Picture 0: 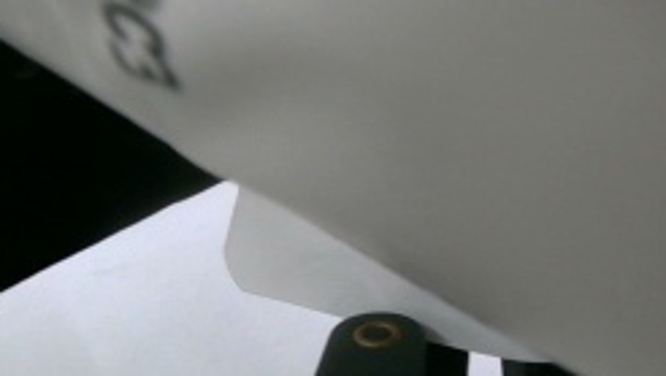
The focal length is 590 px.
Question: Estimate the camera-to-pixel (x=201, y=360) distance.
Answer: 26.3 cm.

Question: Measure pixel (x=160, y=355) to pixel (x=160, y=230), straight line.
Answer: 10.5 cm.

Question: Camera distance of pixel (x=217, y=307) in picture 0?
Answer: 29.0 cm.

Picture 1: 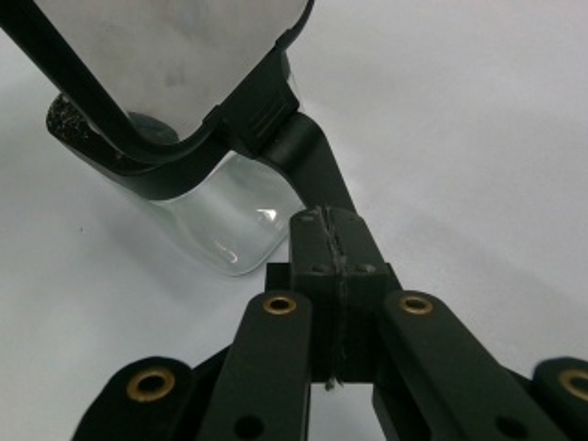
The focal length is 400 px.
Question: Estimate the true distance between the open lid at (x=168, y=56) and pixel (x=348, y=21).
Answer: 21.2 cm.

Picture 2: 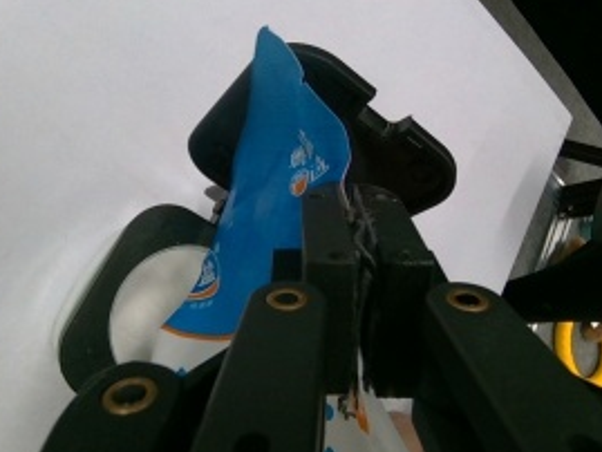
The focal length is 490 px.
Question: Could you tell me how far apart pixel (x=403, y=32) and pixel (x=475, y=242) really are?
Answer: 16.8 cm.

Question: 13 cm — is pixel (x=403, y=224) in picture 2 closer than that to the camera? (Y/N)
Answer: Y.

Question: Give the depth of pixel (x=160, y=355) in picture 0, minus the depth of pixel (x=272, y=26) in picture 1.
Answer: 17.7 cm.

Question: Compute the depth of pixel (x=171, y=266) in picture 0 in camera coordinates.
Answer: 33.0 cm.

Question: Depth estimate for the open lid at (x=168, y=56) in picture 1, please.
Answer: 7.7 cm.

